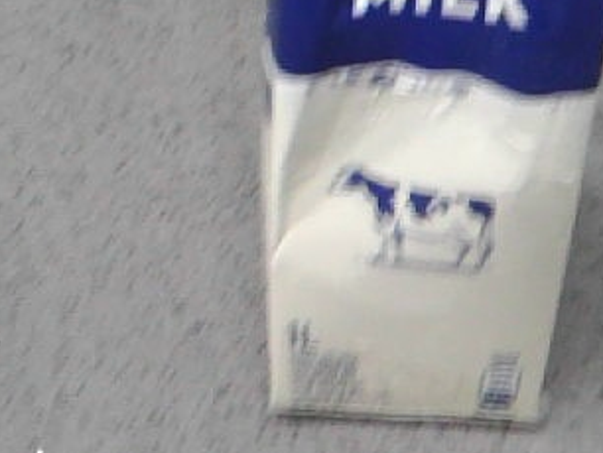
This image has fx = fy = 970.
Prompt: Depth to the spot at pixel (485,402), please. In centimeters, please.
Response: Around 26 cm.

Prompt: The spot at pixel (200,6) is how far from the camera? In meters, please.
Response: Around 0.44 m.

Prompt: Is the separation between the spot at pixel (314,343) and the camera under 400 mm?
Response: Yes.

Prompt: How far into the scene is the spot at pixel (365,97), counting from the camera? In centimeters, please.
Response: Around 21 cm.

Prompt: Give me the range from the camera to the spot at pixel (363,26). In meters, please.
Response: Around 0.19 m.

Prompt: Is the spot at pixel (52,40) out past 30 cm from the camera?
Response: Yes.

